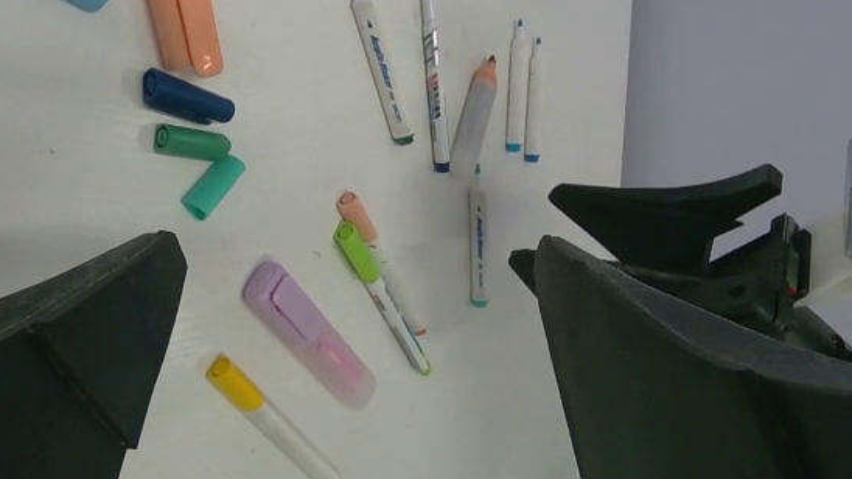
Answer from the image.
Along the image's horizontal axis, which side of the jaws does the yellow-capped pen @ (224,375) fall on?

left

Up or down in the image: which way must the yellow-capped pen @ (224,375) move to reach the lilac highlighter @ (272,293)?

up

left or right: which way must the lilac highlighter @ (272,293) be moved to line up with the gripper?

right

To put the yellow-capped pen @ (224,375) at the green-capped pen @ (359,257), which way in the frame must it move? Answer with up or down.

up

To get to the yellow-capped pen @ (224,375) in this view, which way must the green-capped pen @ (359,257) slide, left or right?

left

